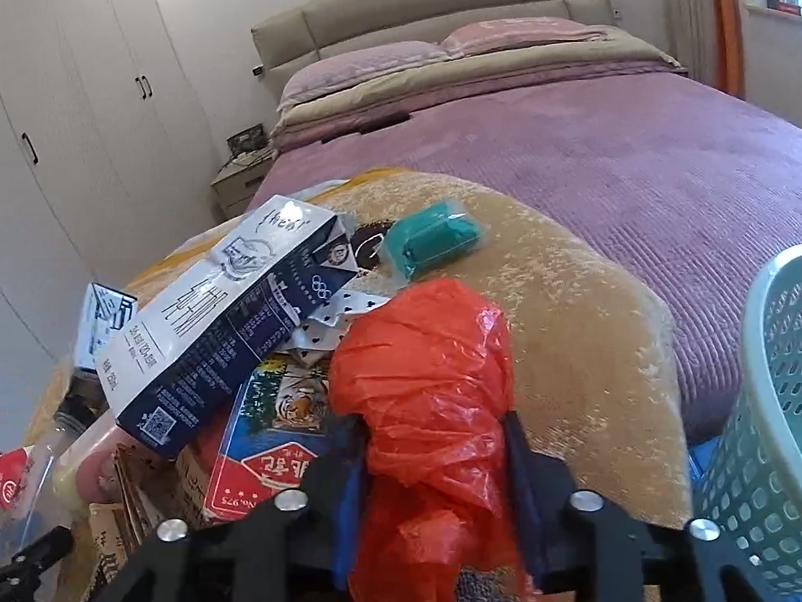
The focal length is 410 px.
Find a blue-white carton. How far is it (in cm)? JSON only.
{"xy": [219, 328], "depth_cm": 14.4}
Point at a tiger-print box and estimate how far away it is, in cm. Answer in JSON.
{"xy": [277, 426], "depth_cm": 14.8}
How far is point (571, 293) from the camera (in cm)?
20.4
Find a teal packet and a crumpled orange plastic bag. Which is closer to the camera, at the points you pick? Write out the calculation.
Teal packet: at (434, 239), depth ≈ 23.4 cm
Crumpled orange plastic bag: at (429, 413), depth ≈ 9.9 cm
Compare the depths: 9.9 < 23.4
Closer to the camera: crumpled orange plastic bag
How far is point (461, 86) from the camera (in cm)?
129.2
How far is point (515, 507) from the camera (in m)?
0.084
